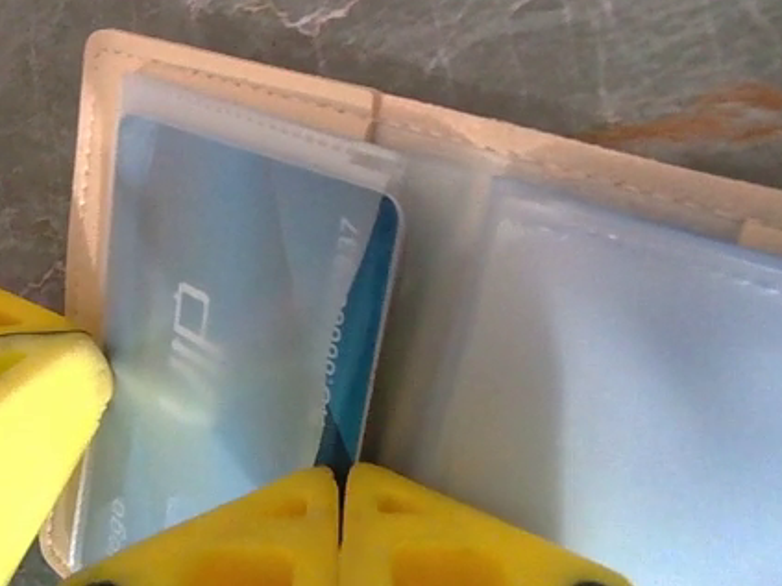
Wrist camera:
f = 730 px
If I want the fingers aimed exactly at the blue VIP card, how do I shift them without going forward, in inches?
left: 0.5 / up: 0.9
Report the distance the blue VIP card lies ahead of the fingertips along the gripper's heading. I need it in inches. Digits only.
0.9
